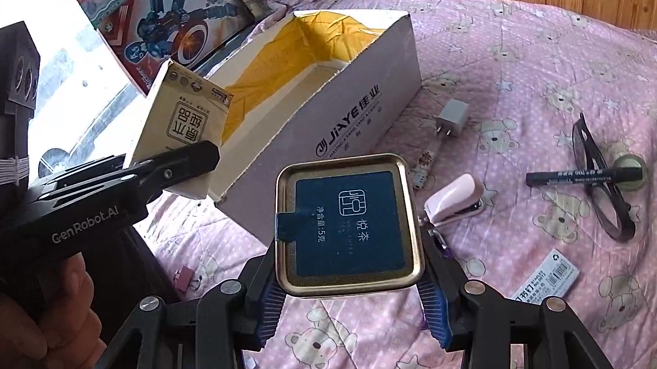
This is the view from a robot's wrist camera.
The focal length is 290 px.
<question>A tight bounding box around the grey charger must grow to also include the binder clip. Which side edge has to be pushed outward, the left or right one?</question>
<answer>Left.</answer>
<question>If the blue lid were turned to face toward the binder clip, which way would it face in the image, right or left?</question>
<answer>Left.</answer>
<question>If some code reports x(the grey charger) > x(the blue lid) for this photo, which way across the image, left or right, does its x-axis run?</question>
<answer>Right.</answer>
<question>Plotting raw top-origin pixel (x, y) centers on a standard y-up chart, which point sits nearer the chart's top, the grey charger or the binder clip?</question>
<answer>The binder clip.</answer>
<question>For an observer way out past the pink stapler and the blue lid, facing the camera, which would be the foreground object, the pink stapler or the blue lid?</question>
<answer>The pink stapler.</answer>
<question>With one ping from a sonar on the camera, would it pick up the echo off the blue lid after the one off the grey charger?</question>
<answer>No.</answer>
